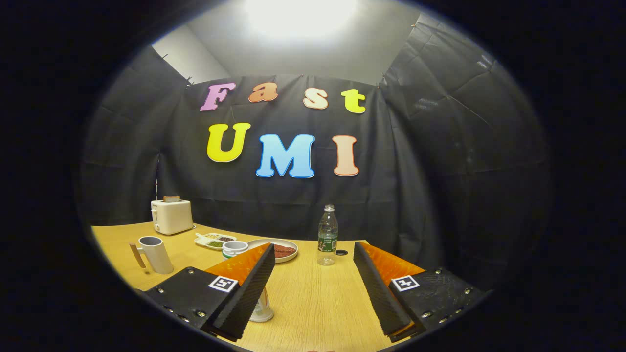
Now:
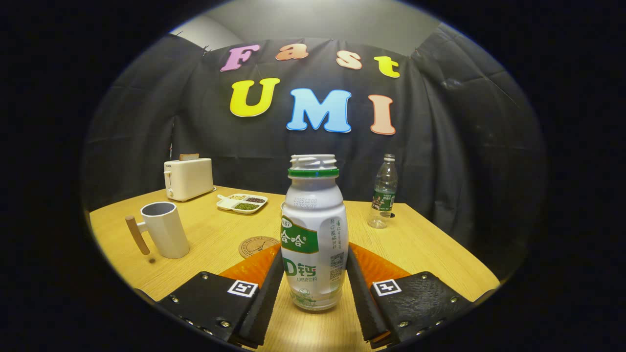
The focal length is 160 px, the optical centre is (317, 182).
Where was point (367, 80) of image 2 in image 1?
[332, 120]
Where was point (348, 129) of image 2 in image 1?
[311, 174]
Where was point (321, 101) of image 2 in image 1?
[286, 148]
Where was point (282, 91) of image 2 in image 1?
[253, 136]
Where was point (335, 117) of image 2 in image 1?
[299, 163]
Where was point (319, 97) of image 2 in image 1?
[285, 143]
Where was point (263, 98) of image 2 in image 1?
[235, 143]
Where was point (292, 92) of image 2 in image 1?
[261, 138]
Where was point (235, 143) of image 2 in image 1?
[212, 186]
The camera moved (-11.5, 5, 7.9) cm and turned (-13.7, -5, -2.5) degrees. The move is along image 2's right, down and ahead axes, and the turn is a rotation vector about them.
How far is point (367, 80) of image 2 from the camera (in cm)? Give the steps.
Match in image 1: (332, 120)
Lens distortion: too large to triangulate
Estimated depth ≈ 76.6 cm
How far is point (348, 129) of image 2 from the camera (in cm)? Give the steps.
Match in image 1: (311, 174)
Lens distortion: too large to triangulate
Estimated depth ≈ 81.3 cm
